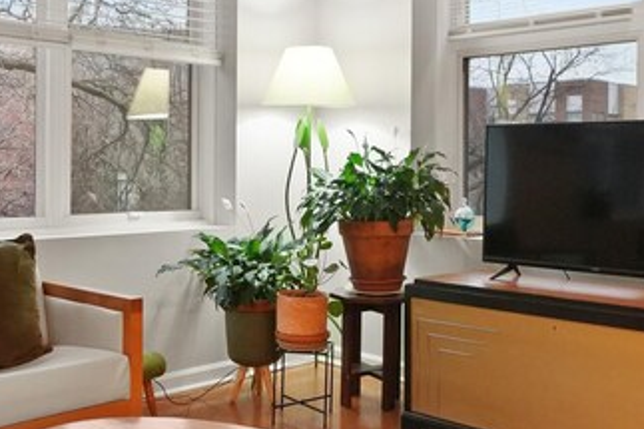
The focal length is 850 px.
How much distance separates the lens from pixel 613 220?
10.3ft

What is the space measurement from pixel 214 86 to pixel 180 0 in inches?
17.7

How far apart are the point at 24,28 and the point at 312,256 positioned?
1.55 m

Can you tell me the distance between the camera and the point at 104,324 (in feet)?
10.0

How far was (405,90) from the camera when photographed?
13.5ft

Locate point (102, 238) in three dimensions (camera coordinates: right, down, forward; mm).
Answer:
(-943, 100, 3694)

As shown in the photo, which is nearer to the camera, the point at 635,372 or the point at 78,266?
the point at 635,372

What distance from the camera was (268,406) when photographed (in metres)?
3.84

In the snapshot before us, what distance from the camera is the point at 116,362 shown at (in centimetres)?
296

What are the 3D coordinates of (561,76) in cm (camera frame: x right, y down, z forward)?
(108, -62, 382)

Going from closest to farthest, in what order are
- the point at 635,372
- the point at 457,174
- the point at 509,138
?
the point at 635,372
the point at 509,138
the point at 457,174

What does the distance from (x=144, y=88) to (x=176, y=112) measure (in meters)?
0.23

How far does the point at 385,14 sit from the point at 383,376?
1.75m

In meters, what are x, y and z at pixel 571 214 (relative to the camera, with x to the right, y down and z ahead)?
(0.95, 0.00, 3.24)

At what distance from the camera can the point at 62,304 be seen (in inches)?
126

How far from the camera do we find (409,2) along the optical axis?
13.4ft

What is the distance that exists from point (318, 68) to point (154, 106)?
82cm

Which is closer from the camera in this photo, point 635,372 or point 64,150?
point 635,372

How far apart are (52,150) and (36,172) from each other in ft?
0.38

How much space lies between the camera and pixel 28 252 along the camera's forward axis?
3.15 metres

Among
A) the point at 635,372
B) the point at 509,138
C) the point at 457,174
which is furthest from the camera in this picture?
the point at 457,174

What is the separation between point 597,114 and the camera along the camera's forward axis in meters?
3.69
